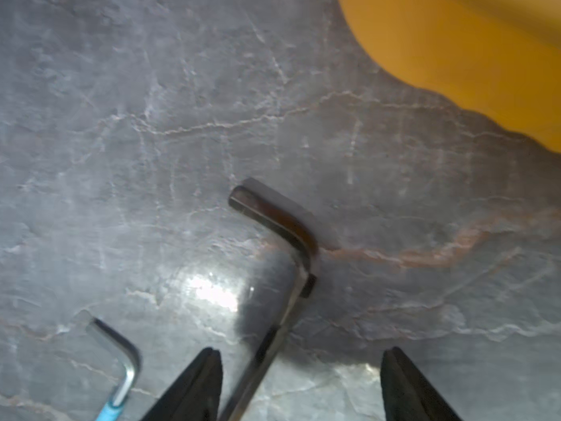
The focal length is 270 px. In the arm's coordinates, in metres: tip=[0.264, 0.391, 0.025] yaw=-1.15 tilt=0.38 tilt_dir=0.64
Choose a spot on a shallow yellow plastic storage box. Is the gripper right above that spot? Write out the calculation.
Shallow yellow plastic storage box: at (558, 56)
Spot straight below the gripper: (300, 348)
Gap right in the image ≈ 0.083 m
Gap up in the image ≈ 0.099 m
Image right, in the arm's axes = (cos(yaw), sin(yaw)) = (cos(-1.15), sin(-1.15)) = (0.408, -0.913)
Image up, in the arm's axes = (-sin(yaw), cos(yaw)) = (0.913, 0.408)
Move = gap right · image right + gap up · image up = 0.083 · (0.408, -0.913) + 0.099 · (0.913, 0.408) = (0.124, -0.035) m
Target = tip + move = (0.264, 0.391) + (0.124, -0.035) = (0.388, 0.356) m
Distance to move = √(0.124² + (-0.035)²) = 0.129 m
Lined up (within 0.02 m)? 0.129 ≥ 0.02, so no
